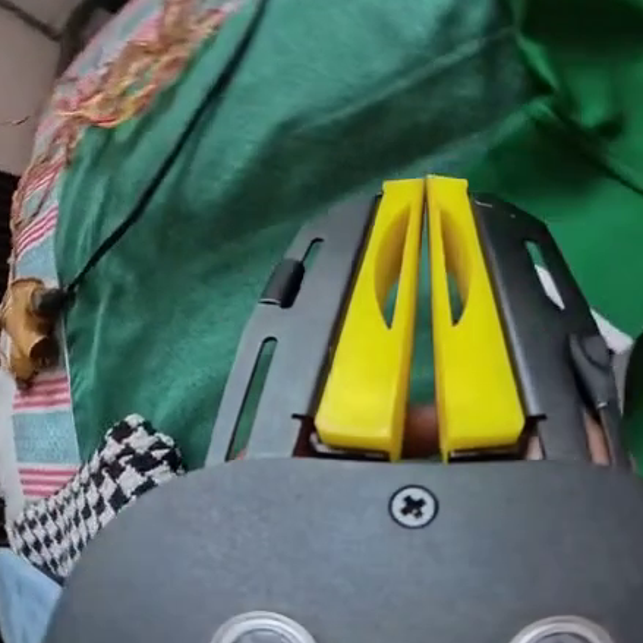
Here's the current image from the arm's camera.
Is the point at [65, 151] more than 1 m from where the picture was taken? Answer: no
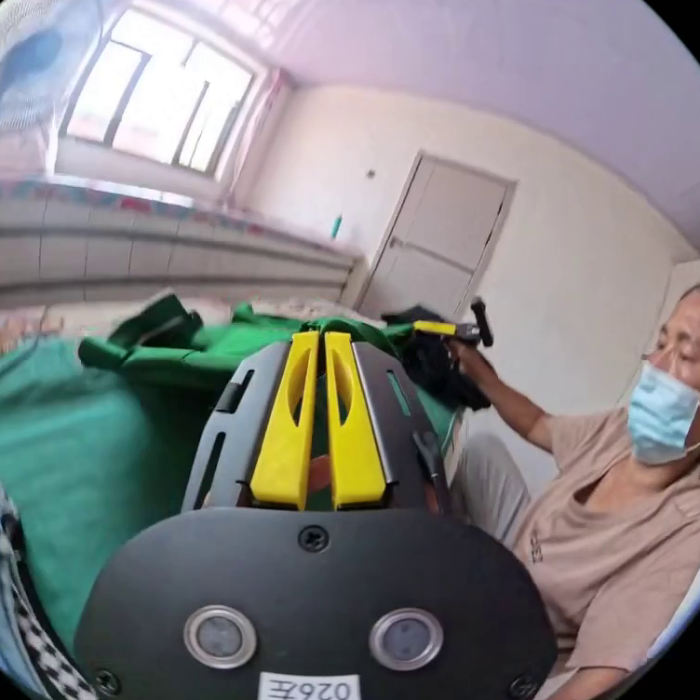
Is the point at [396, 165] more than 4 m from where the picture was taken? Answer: no
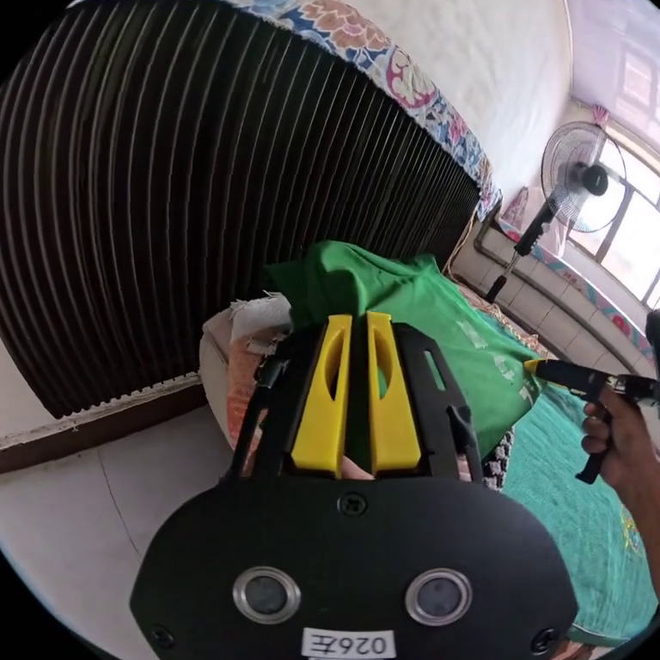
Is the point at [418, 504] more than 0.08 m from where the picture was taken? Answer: no
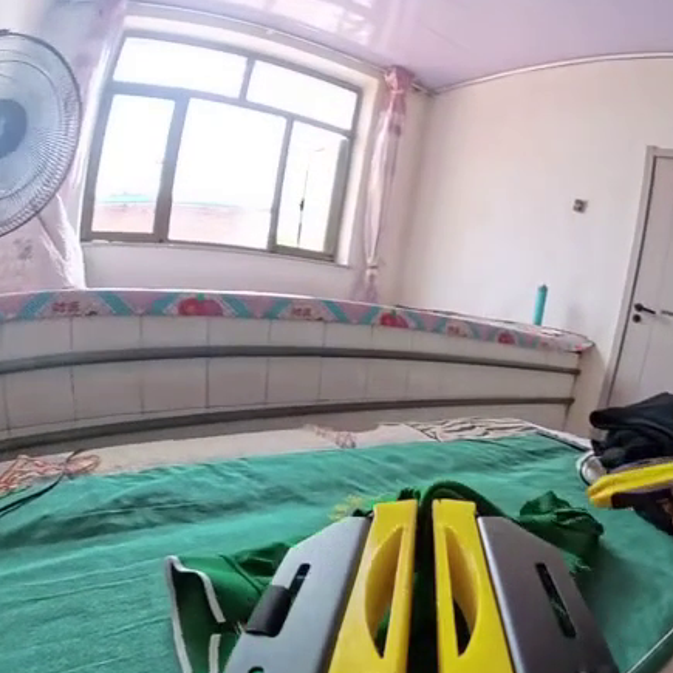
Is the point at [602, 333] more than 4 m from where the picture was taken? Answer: no
